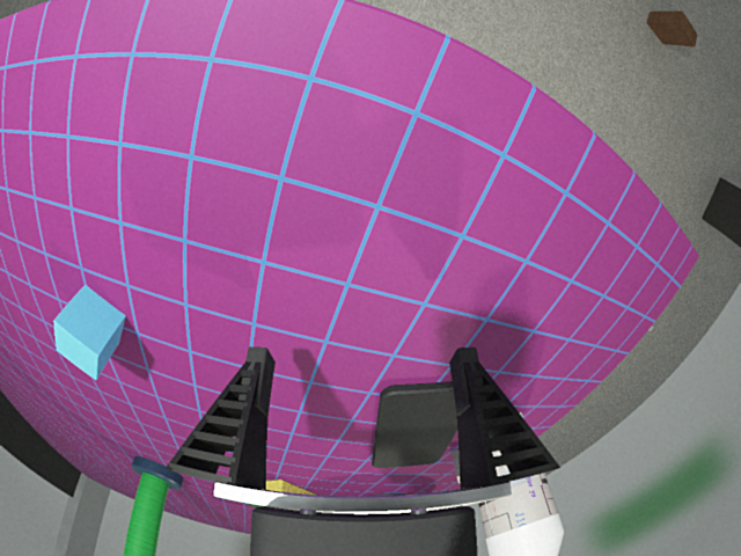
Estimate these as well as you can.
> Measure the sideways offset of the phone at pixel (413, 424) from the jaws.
right: 0.037 m
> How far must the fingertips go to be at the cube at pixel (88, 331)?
~0.164 m
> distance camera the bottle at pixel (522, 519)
~0.151 m
